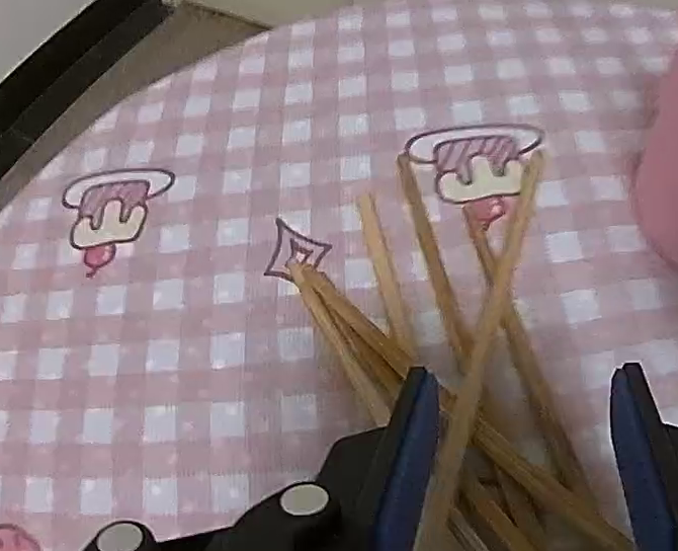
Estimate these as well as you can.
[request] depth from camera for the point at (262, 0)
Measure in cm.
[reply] about 141.0 centimetres
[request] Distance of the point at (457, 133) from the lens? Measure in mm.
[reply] about 248 millimetres
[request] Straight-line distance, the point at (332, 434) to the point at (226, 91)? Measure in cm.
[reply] about 16.7 centimetres
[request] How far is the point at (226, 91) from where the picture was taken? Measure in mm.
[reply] about 281 millimetres
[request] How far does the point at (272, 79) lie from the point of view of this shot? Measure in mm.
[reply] about 281 millimetres
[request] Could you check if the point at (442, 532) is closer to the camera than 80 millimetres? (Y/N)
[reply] N
